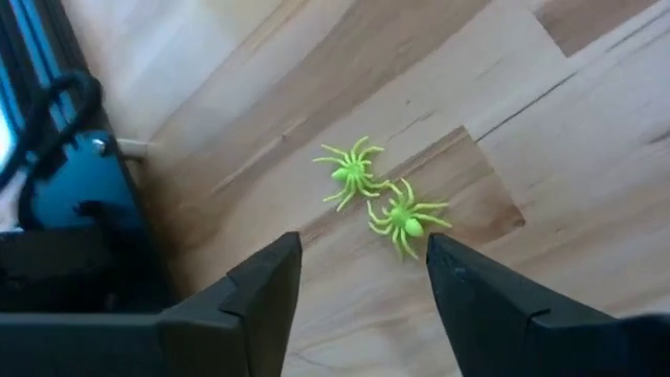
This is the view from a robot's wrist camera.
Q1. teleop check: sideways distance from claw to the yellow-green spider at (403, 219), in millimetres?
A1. 17 millimetres right.

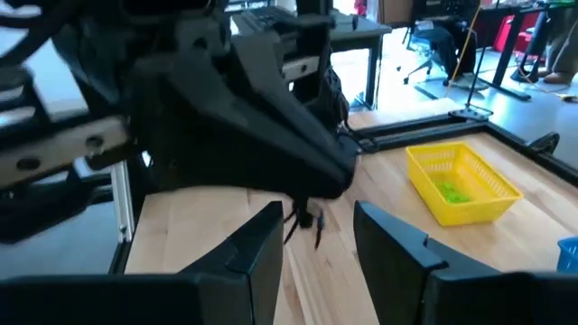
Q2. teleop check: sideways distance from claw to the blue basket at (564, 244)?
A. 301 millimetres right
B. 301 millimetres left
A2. A

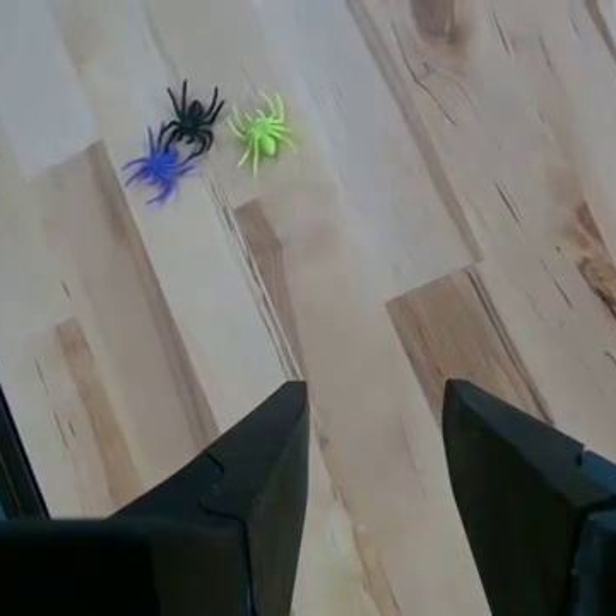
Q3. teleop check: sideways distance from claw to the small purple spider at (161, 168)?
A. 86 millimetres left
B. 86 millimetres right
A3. A

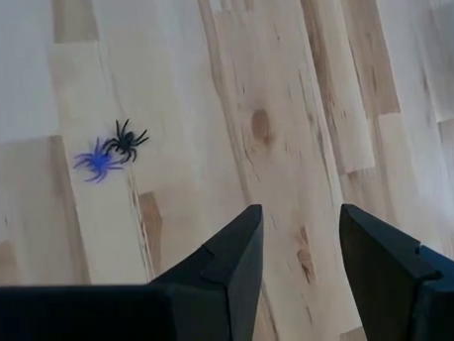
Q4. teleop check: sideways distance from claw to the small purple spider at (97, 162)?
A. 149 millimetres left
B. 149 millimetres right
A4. A

